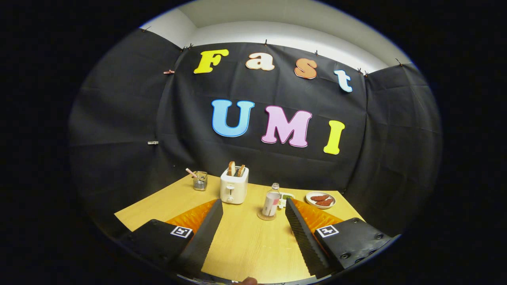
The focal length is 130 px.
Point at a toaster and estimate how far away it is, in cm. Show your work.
Position in the image: (234, 185)
Opposite edges: (220, 184), (247, 185)
Span in the image = √((247 − 220)² + (185 − 184)²) = 27 px
Physical span ≈ 12.9 cm
Depth = focal length × physical span / span in the image = 130 × 12.9 / 27 = 62.1 cm
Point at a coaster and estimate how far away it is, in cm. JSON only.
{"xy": [266, 217], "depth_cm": 50.1}
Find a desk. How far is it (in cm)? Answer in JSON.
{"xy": [245, 241], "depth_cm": 34.1}
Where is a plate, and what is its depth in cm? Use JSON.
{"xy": [321, 199], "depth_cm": 67.8}
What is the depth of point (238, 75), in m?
0.890
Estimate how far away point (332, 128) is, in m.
0.937
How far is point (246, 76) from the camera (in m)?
0.892
